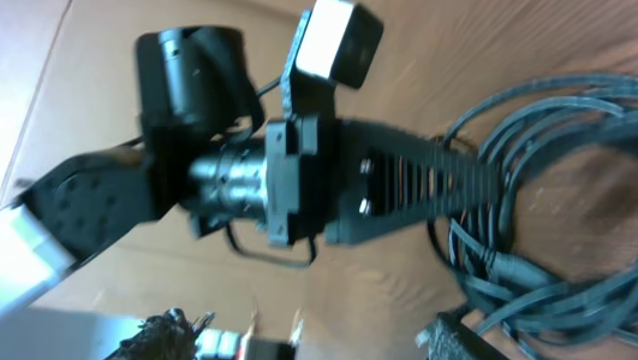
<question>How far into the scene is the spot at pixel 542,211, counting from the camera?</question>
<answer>Looks like 25.3 centimetres.</answer>
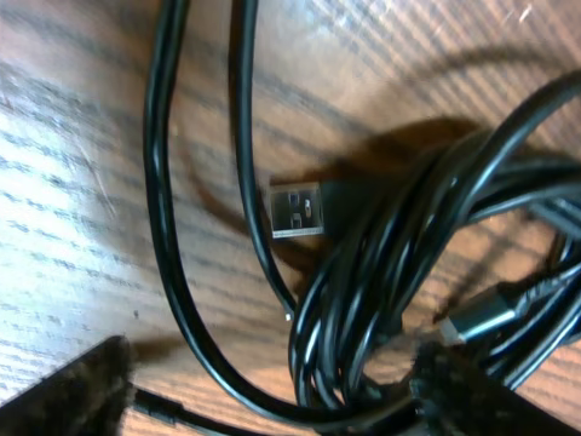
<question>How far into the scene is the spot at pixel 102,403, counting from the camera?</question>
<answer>Looks like 8.0 centimetres.</answer>
